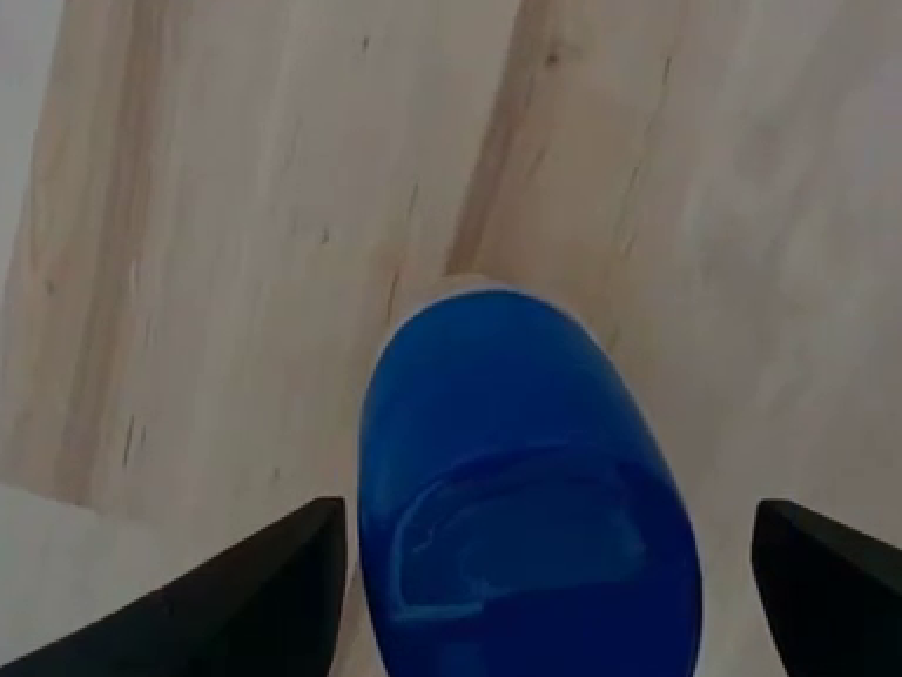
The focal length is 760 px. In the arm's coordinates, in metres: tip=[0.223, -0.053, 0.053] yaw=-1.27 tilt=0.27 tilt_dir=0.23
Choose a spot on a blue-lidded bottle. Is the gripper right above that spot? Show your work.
Blue-lidded bottle: pixel (522, 555)
Spot straight below the gripper: (563, 542)
Gap right in the image ≈ -0.008 m
Gap up in the image ≈ 0.006 m
Image right, in the arm's axes = (cos(yaw), sin(yaw)) = (cos(-1.27), sin(-1.27)) = (0.296, -0.955)
Image up, in the arm's axes = (-sin(yaw), cos(yaw)) = (0.955, 0.296)
Move = gap right × image right + gap up × image up = -0.008 × (0.296, -0.955) + 0.006 × (0.955, 0.296) = (0.003, 0.009) m
New position = tip + move = (0.223, -0.053) + (0.003, 0.009) = (0.226, -0.044) m
Distance to move = √(0.003² + 0.009²) = 0.009 m
Lined up (within 0.02 m)? 0.009 < 0.02, so yes
